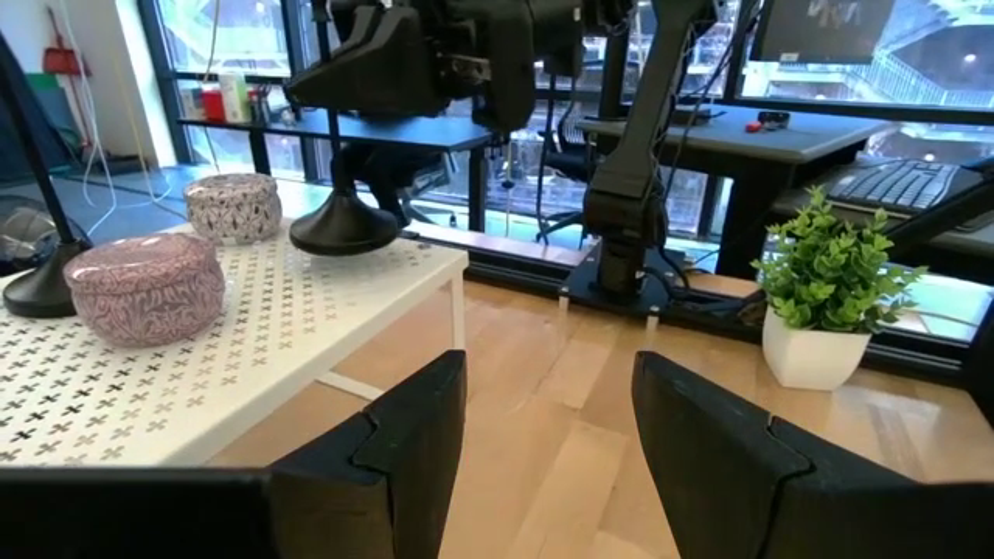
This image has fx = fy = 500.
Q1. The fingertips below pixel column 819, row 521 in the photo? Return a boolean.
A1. False.

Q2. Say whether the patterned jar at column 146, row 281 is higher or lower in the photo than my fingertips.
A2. The patterned jar at column 146, row 281 is higher in the photo.

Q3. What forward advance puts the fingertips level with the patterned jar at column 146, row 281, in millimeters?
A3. I'd say 116 millimeters.

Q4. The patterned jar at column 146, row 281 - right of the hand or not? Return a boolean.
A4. False

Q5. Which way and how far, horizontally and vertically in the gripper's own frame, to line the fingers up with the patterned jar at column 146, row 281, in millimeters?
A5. Move the gripper 172 millimeters to the left and 21 millimeters down.

